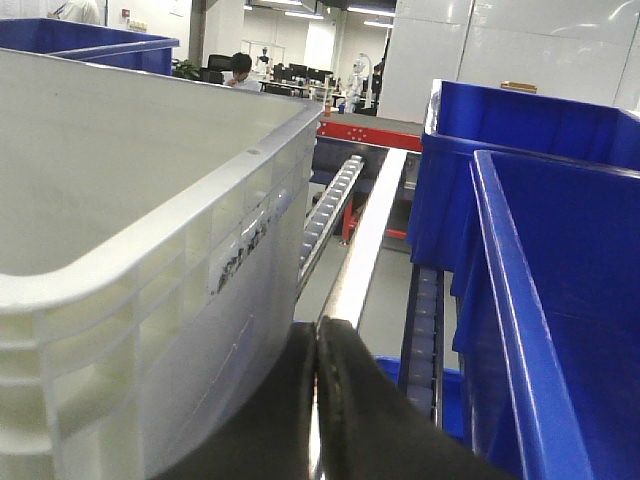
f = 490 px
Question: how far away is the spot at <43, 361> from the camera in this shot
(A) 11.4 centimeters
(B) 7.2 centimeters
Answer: A

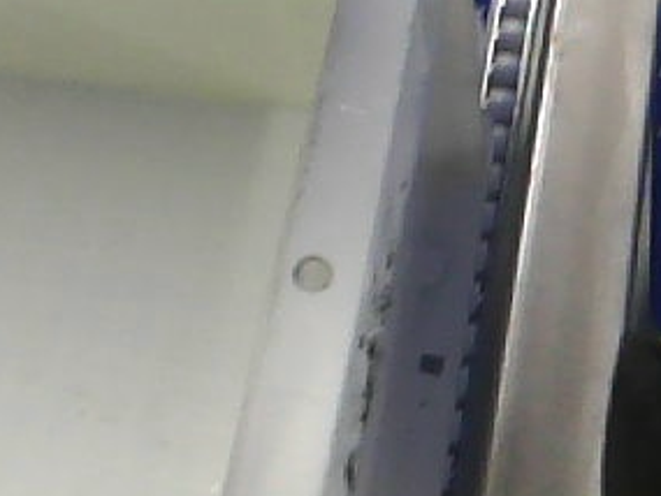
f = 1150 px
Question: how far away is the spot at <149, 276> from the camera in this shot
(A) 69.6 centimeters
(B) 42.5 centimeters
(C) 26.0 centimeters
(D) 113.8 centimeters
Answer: B

